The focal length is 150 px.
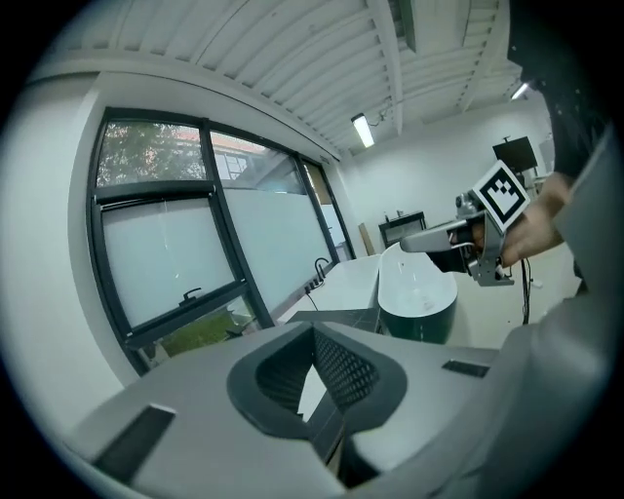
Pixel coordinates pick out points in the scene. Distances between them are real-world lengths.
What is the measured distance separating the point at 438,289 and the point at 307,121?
3516 mm

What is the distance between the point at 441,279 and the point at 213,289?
8.053 ft

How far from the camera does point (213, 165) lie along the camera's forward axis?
3.971ft

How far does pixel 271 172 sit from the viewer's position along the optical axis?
2097mm

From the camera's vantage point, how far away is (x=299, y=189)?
2669 millimetres

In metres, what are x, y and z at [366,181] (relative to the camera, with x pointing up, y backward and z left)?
(2.087, -4.165, -1.665)

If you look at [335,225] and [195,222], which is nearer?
[195,222]

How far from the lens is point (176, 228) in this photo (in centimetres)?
93.0

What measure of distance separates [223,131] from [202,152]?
0.554 metres

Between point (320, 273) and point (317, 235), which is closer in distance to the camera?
point (320, 273)

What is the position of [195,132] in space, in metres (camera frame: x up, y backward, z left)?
(1.306, -1.114, 1.296)

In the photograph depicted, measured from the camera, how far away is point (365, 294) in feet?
4.347

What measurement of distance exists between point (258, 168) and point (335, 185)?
2490 mm

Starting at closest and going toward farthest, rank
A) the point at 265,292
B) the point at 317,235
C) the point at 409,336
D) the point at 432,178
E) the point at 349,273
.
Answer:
the point at 409,336, the point at 265,292, the point at 349,273, the point at 317,235, the point at 432,178

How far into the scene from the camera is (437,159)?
124.43 inches

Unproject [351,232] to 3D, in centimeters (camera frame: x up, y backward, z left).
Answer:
(46.2, -396.0, -108.3)

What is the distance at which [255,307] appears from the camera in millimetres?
1302

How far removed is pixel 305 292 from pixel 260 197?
4.521 ft

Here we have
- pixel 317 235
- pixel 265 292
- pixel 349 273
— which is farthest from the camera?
pixel 317 235

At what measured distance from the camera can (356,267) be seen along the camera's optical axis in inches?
88.08

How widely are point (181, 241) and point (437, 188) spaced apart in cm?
557.1

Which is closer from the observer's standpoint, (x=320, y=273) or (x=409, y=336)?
(x=409, y=336)

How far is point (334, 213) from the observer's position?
12.402 feet
